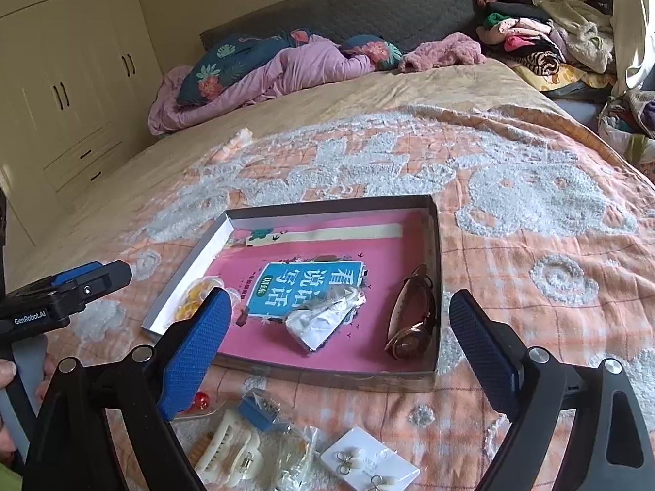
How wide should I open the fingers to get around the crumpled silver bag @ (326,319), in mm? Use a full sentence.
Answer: Side to side, the width of the crumpled silver bag @ (326,319) is about 33 mm.
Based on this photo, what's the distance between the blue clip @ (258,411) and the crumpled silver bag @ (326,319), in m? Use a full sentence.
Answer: The distance of the blue clip @ (258,411) from the crumpled silver bag @ (326,319) is about 0.100 m.
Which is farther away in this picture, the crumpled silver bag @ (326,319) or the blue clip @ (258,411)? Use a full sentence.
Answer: Between the crumpled silver bag @ (326,319) and the blue clip @ (258,411), the greater distance from the camera belongs to the crumpled silver bag.
